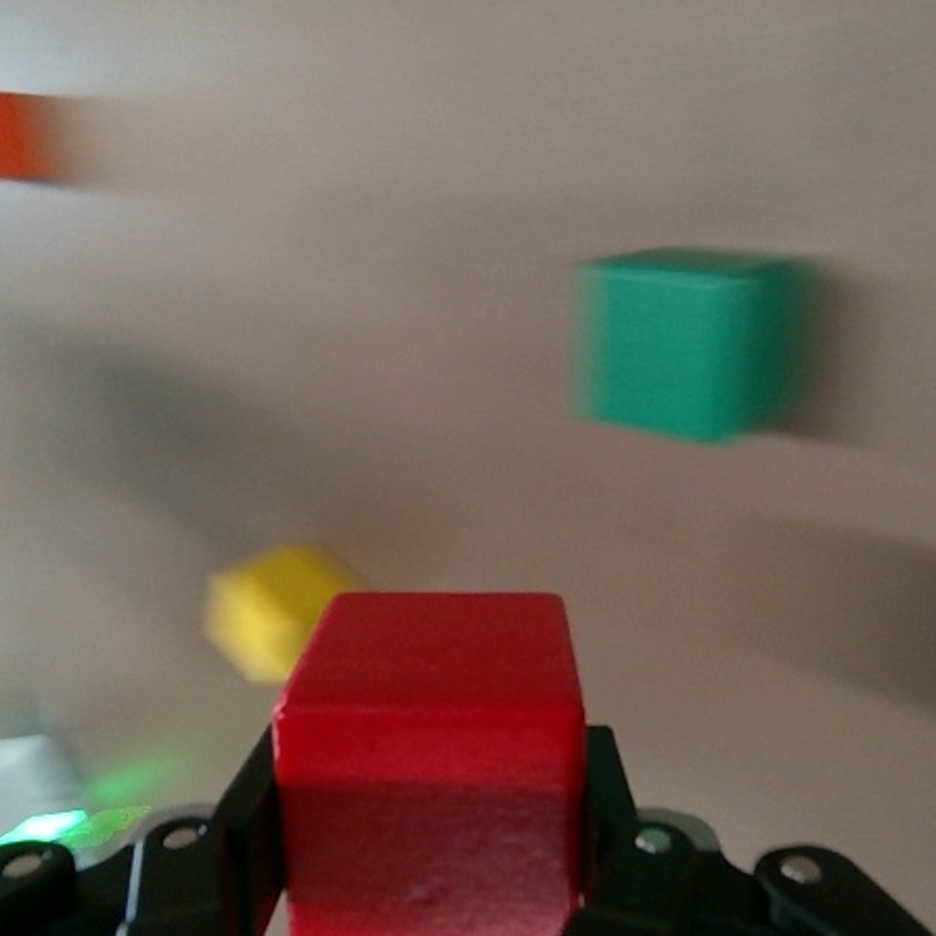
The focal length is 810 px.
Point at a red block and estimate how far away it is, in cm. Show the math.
Position in the image: (432, 733)
Edges: (276, 774), (582, 778)
Apparent size = √((582 - 276)² + (778 - 774)²) = 306 px
True size ≈ 4.9 cm
Distance = focal length · true size / apparent size = 810 · 4.9 / 306 = 13.0 cm
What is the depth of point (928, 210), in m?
0.22
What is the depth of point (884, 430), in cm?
24.7
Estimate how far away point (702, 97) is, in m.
0.25
